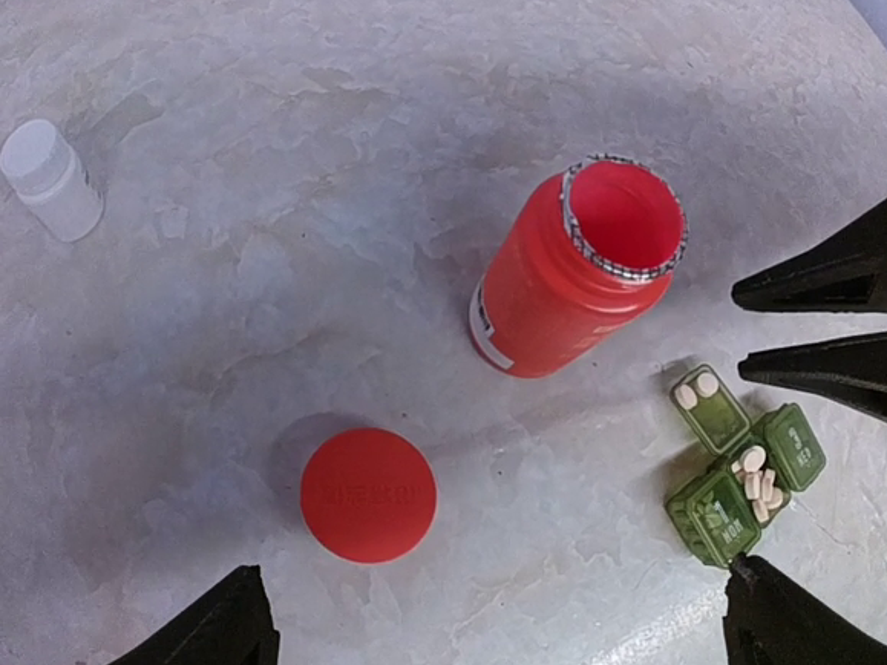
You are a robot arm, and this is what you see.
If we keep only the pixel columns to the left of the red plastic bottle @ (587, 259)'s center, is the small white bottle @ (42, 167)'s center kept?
Yes
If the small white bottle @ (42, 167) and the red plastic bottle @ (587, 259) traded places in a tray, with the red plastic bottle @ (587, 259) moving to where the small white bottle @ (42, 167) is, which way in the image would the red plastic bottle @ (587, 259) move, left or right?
Left
